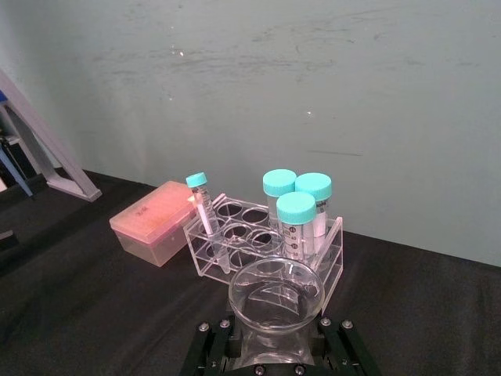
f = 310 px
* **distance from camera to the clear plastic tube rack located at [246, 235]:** 35.0 cm
